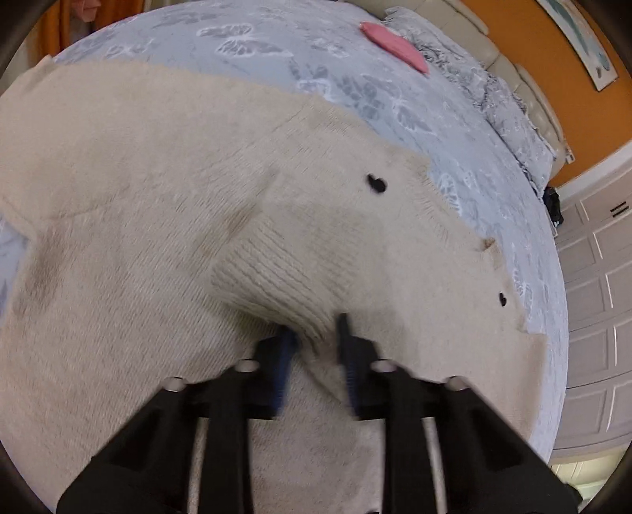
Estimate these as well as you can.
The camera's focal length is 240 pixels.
### Does the camera see the point at (363, 381) from a shorter distance than the point at (389, 211)?
yes

### Check which of the point at (326, 346) and the point at (271, 406) is farther from the camera.
the point at (326, 346)

### Estimate the distance between the camera and the point at (329, 213). (in centimeters)
14.8 cm

### I need the actual distance from the point at (271, 406) to the point at (389, 211), not the on-screen one. (in centimeters)
15.5 cm

### What's the 3D distance the point at (311, 157) to the point at (363, 381)? (in centimeters)
14.5 cm

